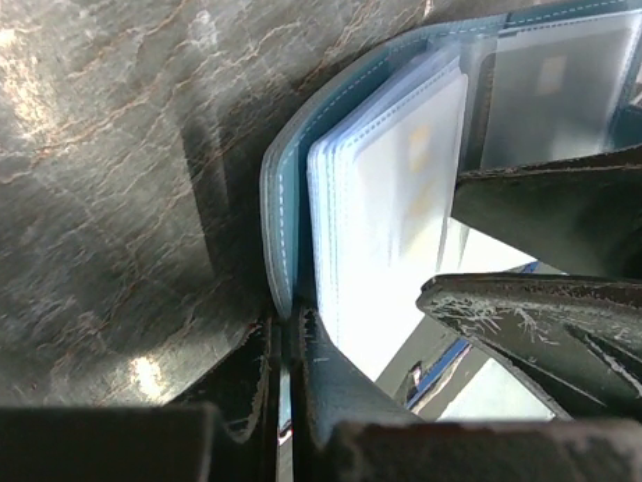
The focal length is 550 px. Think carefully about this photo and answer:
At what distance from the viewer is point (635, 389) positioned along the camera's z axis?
0.143m

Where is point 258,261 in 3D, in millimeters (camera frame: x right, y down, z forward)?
(-16, 5, 140)

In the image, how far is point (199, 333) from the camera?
134 millimetres

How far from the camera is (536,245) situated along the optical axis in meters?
0.178

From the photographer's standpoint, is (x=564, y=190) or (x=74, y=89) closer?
(x=74, y=89)

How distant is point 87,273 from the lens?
10.1cm

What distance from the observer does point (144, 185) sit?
0.337 feet

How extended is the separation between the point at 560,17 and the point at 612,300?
0.088m

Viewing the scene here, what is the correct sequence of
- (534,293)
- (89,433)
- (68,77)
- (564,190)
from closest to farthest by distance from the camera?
(89,433) < (68,77) < (534,293) < (564,190)

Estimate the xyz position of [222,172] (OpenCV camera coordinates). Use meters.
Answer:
(-0.021, -0.015, 0.117)

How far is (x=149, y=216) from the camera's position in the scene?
107 mm

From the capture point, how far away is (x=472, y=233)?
0.199 meters

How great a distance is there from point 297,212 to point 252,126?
21 millimetres

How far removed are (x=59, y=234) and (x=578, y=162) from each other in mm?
137

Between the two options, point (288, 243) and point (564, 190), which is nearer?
point (288, 243)

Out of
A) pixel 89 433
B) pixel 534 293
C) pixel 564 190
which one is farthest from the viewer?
pixel 564 190

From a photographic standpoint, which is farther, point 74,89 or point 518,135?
point 518,135

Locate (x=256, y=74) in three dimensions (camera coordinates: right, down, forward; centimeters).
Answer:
(-1.3, -3.4, 11.2)

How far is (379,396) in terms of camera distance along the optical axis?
0.280 feet

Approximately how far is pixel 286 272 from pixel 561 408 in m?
0.090

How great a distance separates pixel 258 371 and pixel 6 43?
2.51 inches

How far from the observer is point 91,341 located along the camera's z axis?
0.358ft

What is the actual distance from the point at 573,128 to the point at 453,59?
79mm
